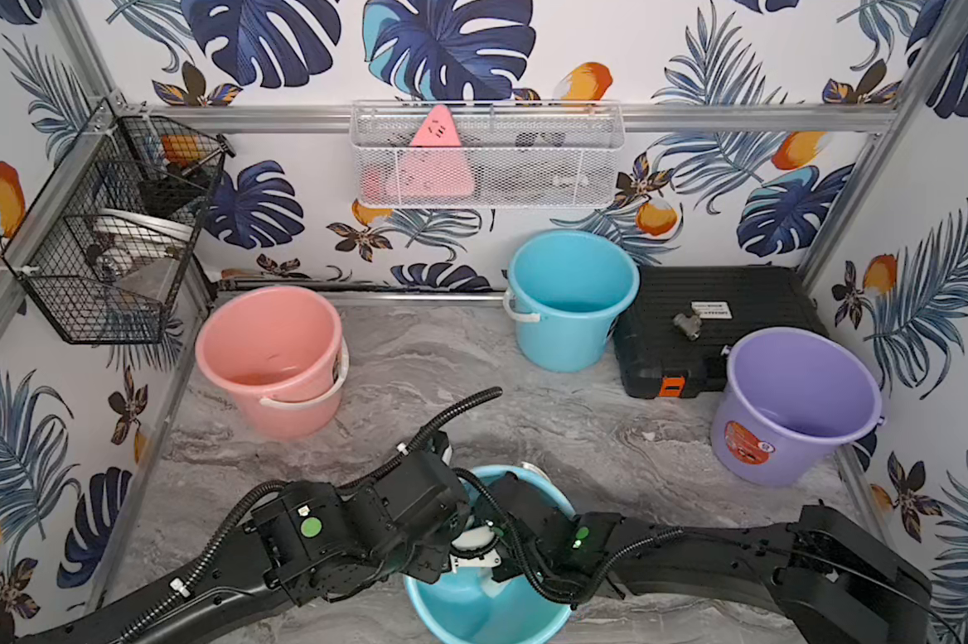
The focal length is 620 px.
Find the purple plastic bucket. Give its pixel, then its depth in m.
(790, 397), 0.882 m
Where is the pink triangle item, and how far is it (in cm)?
(435, 158), 93.9 cm
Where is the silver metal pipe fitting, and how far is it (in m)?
(691, 325), 1.077 m
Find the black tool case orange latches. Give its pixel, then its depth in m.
(673, 337), 1.082 m
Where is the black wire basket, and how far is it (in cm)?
(107, 252), 84.6 cm
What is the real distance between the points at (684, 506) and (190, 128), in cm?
96.2
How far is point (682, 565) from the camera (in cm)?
54.3
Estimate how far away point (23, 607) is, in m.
0.765
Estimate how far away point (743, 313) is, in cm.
111.9
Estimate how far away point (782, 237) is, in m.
1.164
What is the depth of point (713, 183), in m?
1.063
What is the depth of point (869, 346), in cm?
102.8
